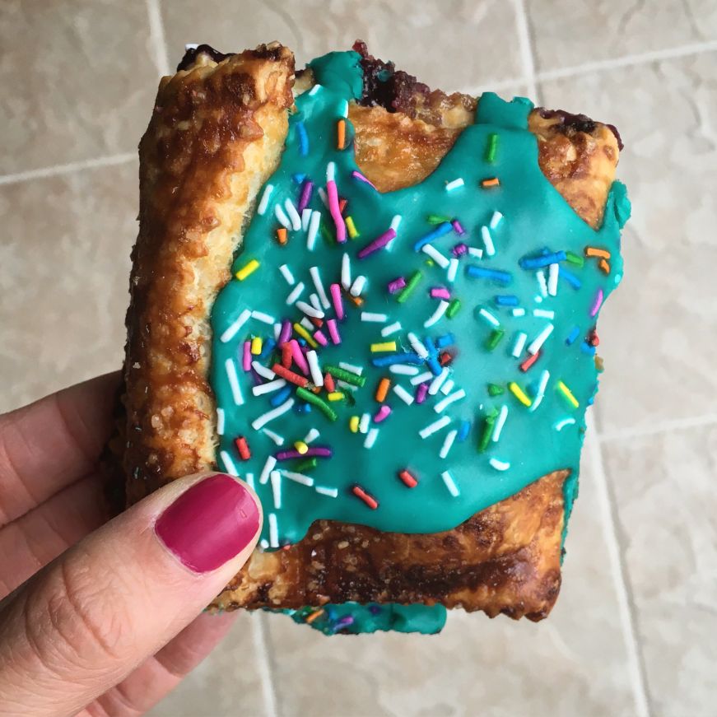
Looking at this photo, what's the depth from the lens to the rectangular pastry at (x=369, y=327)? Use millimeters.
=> 209 mm
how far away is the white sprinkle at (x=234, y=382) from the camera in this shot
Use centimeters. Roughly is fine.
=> 21 cm
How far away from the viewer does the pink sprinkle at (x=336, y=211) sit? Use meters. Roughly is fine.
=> 0.21 m
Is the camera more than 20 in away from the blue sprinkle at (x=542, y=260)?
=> No
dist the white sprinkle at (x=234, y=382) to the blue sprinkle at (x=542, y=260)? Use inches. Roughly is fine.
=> 2 in
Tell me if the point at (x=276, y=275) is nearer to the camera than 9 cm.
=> No
